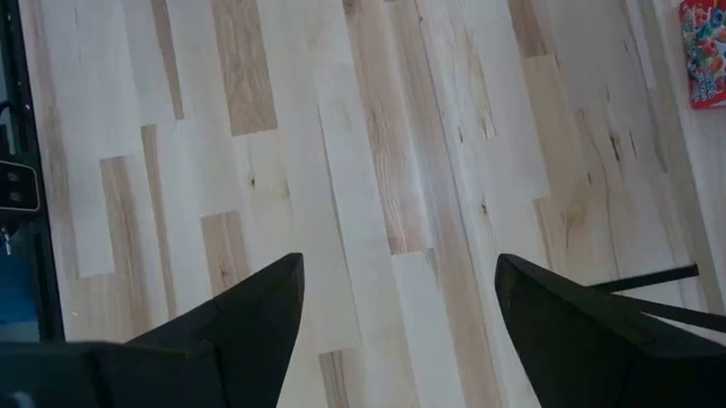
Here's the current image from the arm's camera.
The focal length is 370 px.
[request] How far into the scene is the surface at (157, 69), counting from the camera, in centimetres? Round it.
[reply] About 38 centimetres.
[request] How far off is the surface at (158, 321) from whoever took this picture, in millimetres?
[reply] About 353 millimetres.
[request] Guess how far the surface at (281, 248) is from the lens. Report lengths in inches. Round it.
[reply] About 14 inches.
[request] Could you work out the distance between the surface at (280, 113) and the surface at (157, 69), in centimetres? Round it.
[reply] About 13 centimetres.
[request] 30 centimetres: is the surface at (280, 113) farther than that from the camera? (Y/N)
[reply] Y.
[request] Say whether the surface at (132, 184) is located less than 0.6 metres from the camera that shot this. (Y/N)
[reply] Y.
